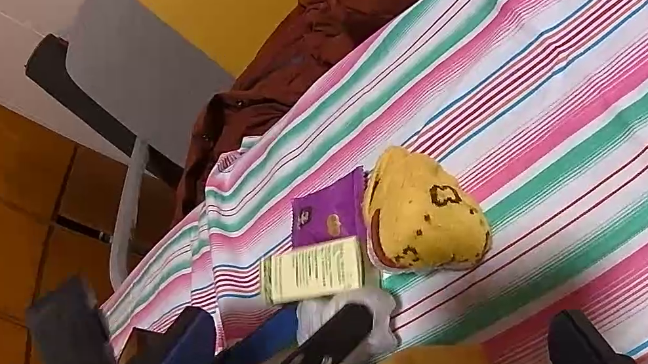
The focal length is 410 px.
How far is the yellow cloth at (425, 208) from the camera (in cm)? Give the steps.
True size ≈ 5.3 cm
Endpoints: (423, 154), (428, 267)
Apparent size = √((428 - 423)² + (267 - 154)²) = 113 px
Distance from the camera = focal length × true size / apparent size = 410 × 5.3 / 113 = 19.2 cm
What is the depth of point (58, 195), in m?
1.14
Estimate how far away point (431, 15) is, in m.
0.29
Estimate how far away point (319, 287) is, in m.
0.23
